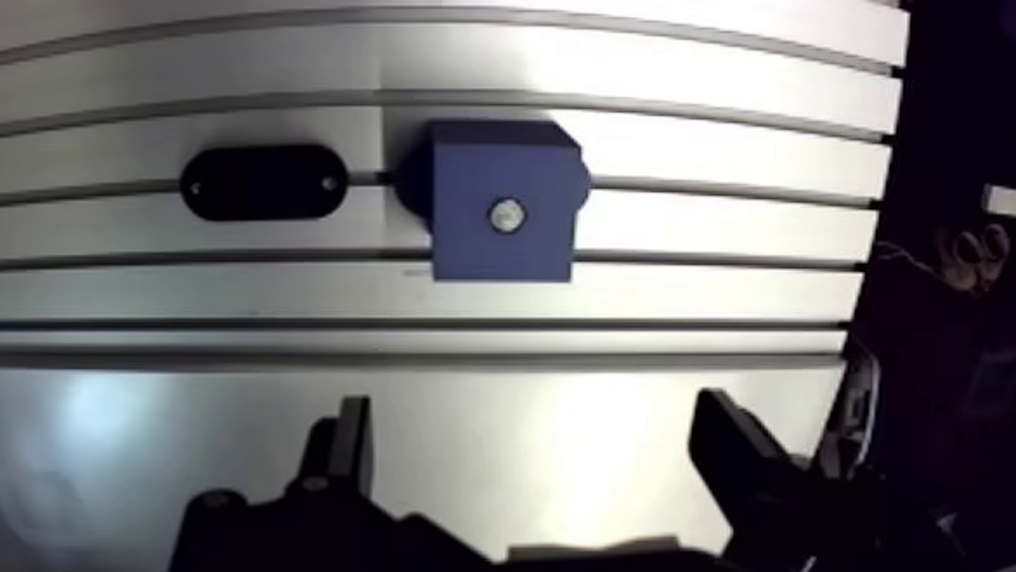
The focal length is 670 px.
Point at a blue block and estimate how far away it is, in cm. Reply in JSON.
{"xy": [500, 195], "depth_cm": 32.9}
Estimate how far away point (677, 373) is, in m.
0.453
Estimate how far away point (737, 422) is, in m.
0.142
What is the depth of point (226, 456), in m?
0.486
